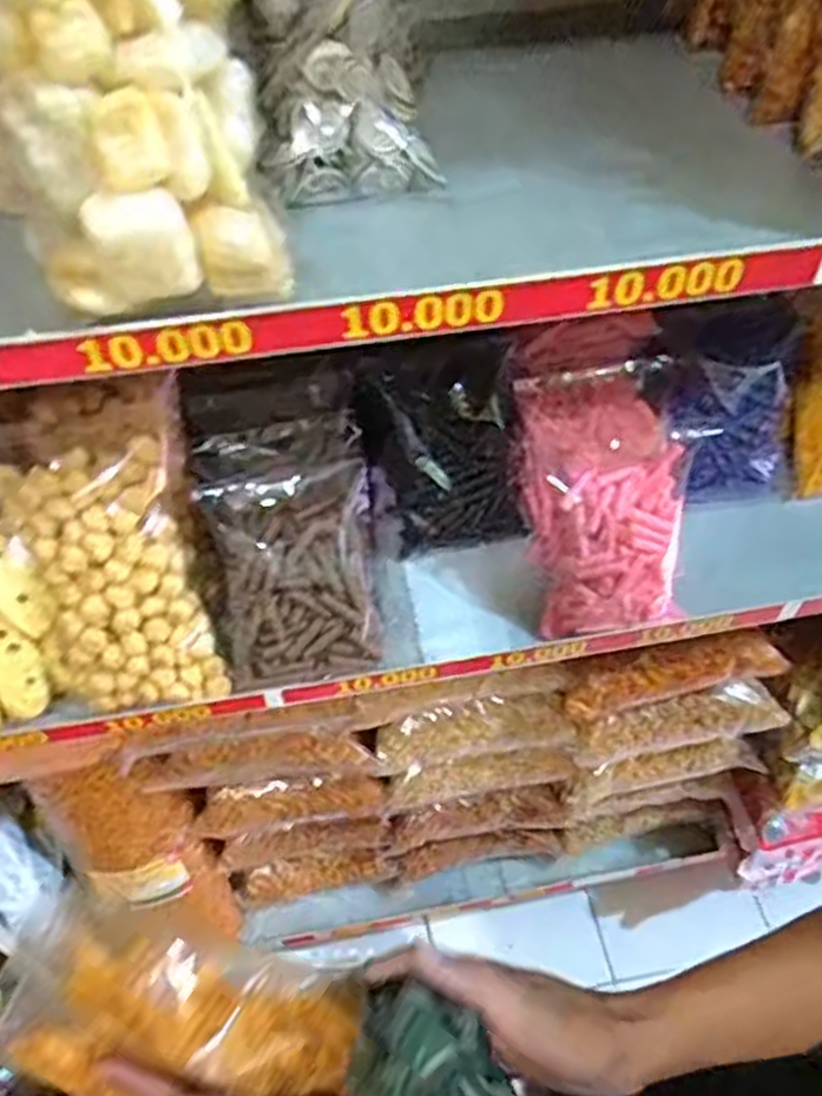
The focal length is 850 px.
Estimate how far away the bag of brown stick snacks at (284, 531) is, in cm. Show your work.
Opposite edges: (268, 423), (318, 678)
Actual span ≈ 22.2 cm
Apparent span = √((318 - 268)² + (678 - 423)²) = 260 px
Depth = focal length · actual span / apparent span = 850 · 22.2 / 260 = 72.6 cm
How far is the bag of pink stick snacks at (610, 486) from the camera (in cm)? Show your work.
Opposite edges: (590, 369), (619, 635)
Actual span ≈ 24.1 cm
Apparent span = √((619 - 590)² + (635 - 369)²) = 268 px
Depth = focal length · actual span / apparent span = 850 · 24.1 / 268 = 76.4 cm
